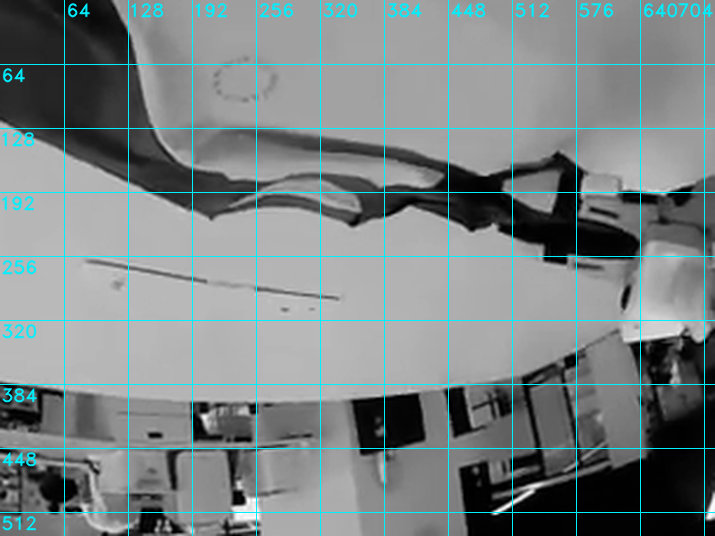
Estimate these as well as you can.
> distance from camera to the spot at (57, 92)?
21 centimetres
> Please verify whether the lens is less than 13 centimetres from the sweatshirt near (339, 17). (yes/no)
no
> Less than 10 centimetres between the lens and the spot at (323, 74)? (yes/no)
no
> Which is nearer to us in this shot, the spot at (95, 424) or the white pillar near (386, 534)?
the spot at (95, 424)
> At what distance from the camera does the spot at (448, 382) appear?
149 centimetres
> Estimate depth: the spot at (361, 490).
271 centimetres
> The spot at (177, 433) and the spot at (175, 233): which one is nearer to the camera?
the spot at (175, 233)
